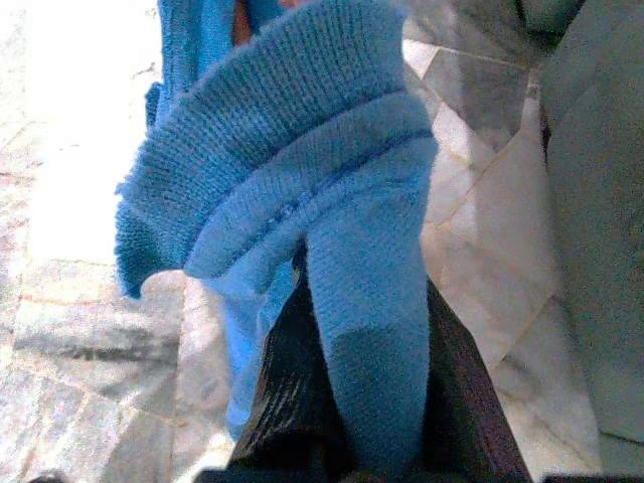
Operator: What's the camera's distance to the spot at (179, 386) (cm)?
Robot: approx. 64.4 centimetres
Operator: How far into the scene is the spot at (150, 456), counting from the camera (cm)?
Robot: approx. 61.7 centimetres
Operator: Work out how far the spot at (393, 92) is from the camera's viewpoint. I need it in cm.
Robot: approx. 6.3 centimetres
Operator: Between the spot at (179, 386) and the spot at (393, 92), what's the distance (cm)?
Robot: approx. 67.9 centimetres
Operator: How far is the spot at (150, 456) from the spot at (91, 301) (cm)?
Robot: approx. 26.6 centimetres
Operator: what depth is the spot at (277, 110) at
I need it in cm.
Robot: approx. 6.3 centimetres
